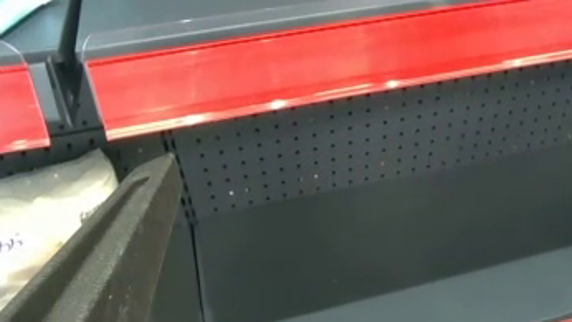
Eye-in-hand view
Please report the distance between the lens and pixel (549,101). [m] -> 0.780 metres
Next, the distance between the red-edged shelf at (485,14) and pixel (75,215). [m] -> 0.479 metres
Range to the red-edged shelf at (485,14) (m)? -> 0.302 metres
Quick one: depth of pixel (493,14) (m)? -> 0.302 metres
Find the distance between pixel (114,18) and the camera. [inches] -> 12.0 inches
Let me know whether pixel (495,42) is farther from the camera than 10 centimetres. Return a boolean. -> true
